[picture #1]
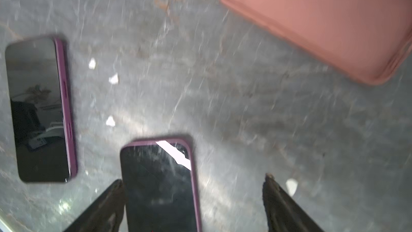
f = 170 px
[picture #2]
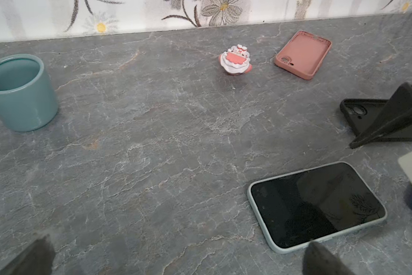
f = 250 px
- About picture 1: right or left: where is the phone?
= left
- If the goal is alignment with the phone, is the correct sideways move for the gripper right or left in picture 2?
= right
